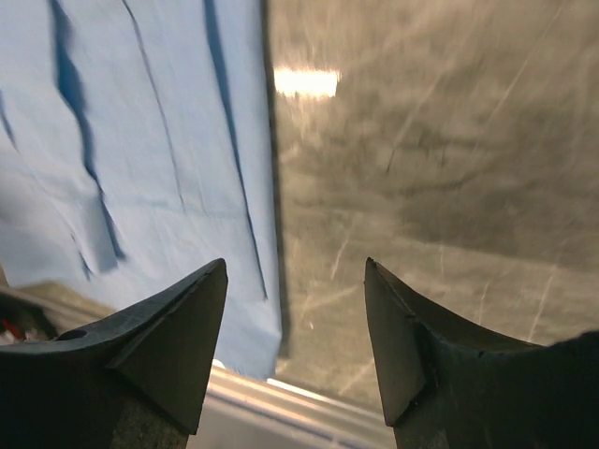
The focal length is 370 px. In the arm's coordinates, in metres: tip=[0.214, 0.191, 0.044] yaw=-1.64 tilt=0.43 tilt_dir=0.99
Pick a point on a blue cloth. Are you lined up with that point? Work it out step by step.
Blue cloth: pixel (136, 175)
Going straight down, the gripper lands at: (322, 221)
Gap right in the image ≈ -0.100 m
Gap up in the image ≈ 0.008 m
Image right, in the arm's axes = (cos(yaw), sin(yaw)) = (cos(-1.64), sin(-1.64)) = (-0.069, -0.998)
Image up, in the arm's axes = (-sin(yaw), cos(yaw)) = (0.998, -0.069)
Move = gap right * image right + gap up * image up = -0.100 * (-0.069, -0.998) + 0.008 * (0.998, -0.069) = (0.015, 0.099) m
Goal = tip + move = (0.214, 0.191) + (0.015, 0.099) = (0.229, 0.290) m
Length of the move = sqrt(0.015^2 + 0.099^2) = 0.100 m
Lined up (within 0.02 m)? 0.100 >= 0.02, so no
